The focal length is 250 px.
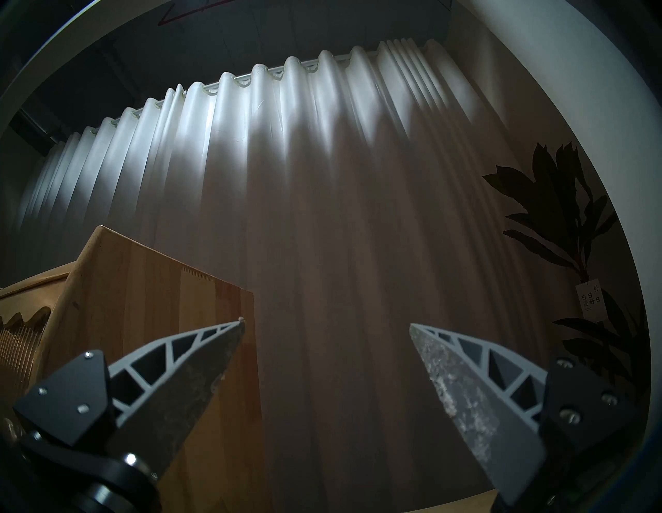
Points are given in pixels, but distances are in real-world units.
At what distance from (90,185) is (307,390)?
1.77 meters

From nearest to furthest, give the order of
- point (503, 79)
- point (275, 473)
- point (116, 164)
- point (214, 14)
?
point (275, 473)
point (503, 79)
point (116, 164)
point (214, 14)

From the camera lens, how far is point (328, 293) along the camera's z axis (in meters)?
0.96

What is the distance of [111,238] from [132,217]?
4.289ft

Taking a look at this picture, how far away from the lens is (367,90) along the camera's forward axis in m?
1.33

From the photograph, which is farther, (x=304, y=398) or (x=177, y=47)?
(x=177, y=47)

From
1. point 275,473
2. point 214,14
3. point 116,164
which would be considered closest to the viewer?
point 275,473

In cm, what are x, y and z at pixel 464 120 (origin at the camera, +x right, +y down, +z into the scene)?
(71.9, -70.0, 121.3)

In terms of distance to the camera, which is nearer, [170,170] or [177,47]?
[170,170]

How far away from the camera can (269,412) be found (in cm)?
82.8

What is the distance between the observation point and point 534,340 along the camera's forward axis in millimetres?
830

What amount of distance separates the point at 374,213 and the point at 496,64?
1144mm

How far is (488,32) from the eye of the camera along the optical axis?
1.09 m

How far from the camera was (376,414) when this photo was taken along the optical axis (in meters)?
0.79

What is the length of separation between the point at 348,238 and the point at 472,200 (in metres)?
0.56

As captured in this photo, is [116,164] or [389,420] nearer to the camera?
[389,420]

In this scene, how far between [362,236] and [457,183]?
496 millimetres

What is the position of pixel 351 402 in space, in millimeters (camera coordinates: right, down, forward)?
(82, 499, 812)

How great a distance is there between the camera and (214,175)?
49.27 inches

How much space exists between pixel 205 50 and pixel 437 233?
12.513 feet

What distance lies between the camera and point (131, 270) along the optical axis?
8.48 inches

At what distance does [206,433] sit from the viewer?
0.25 meters

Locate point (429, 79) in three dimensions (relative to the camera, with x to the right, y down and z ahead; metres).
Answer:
(0.585, -0.995, 1.302)
